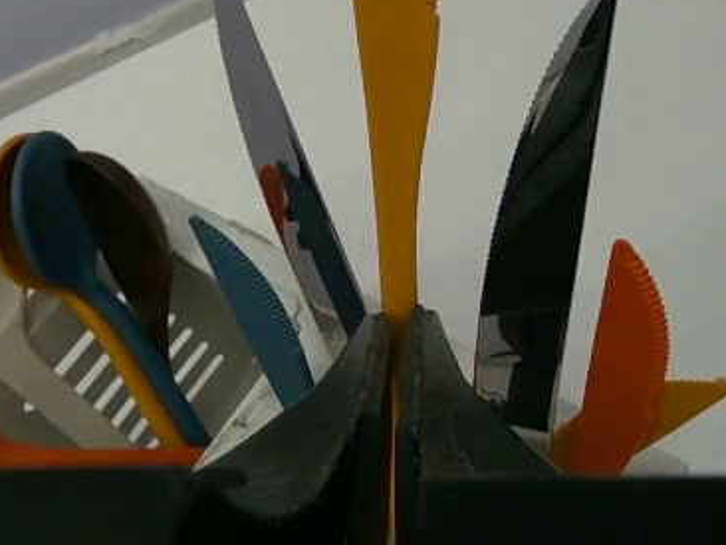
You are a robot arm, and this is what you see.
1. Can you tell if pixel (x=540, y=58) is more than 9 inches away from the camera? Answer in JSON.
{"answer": true}
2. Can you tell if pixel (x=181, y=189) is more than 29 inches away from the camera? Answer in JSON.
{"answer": false}
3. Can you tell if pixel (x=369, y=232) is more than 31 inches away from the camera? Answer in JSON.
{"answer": false}
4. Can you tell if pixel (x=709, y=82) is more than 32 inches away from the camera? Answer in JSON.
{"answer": false}
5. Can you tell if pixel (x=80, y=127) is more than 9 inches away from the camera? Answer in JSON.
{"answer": true}
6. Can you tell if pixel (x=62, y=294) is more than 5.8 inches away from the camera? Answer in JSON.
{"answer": true}
